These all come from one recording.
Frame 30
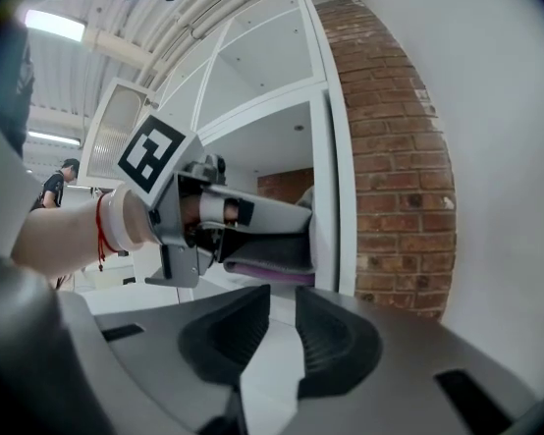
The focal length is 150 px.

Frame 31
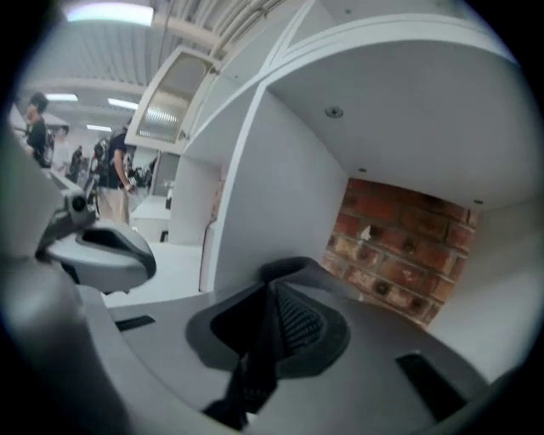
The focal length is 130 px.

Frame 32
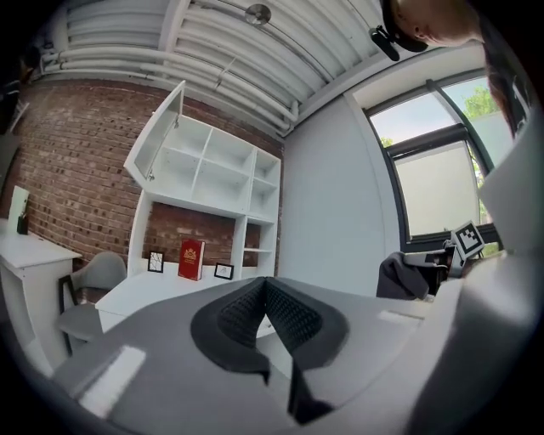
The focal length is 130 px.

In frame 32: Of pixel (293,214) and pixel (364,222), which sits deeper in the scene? pixel (293,214)
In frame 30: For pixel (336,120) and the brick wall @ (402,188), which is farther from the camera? brick wall @ (402,188)
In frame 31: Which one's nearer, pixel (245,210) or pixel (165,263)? pixel (245,210)
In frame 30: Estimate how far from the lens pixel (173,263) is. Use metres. 0.127
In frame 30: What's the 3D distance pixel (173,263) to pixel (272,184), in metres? 0.451
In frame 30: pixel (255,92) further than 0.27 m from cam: yes
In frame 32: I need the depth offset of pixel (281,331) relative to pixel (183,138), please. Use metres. -0.797
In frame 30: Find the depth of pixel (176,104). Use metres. 0.472
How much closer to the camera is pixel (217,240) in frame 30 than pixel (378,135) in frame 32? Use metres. 0.820
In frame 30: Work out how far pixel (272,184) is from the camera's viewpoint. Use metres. 0.534
